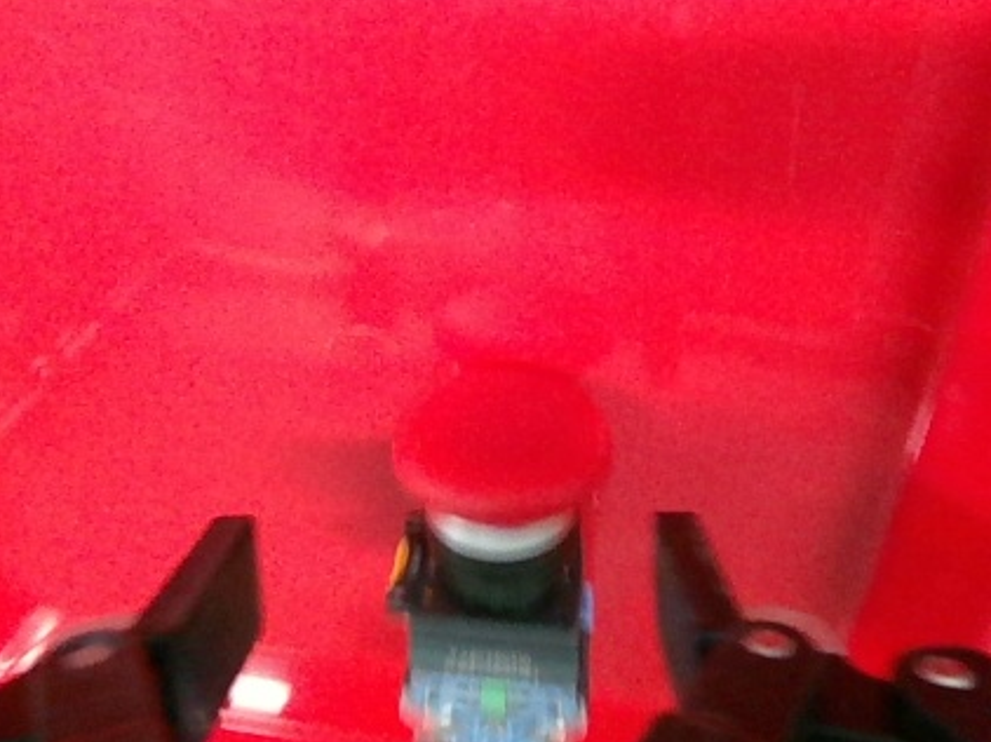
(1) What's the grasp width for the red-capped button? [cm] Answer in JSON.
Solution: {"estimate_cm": 3.8}
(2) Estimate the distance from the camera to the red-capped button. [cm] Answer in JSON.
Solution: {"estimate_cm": 16.2}
